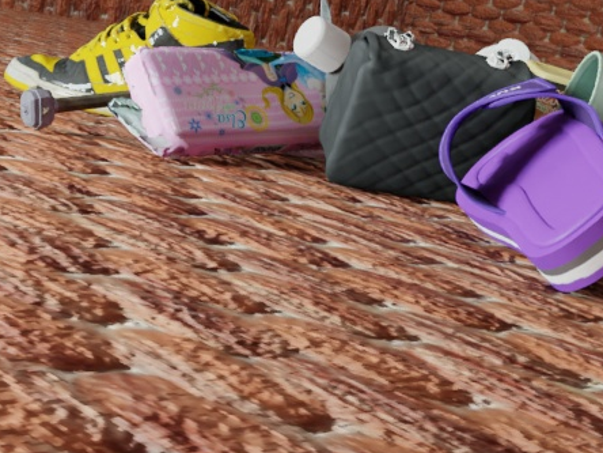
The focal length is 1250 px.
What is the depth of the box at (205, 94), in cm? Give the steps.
Opposite edges: (111, 103), (325, 103)
Real span ~ 17.4 cm
Span in the image = 325 - 111 = 214 px
Depth = focal length * real span / span in the image = 1250 * 17.4 / 214 = 101.6 cm
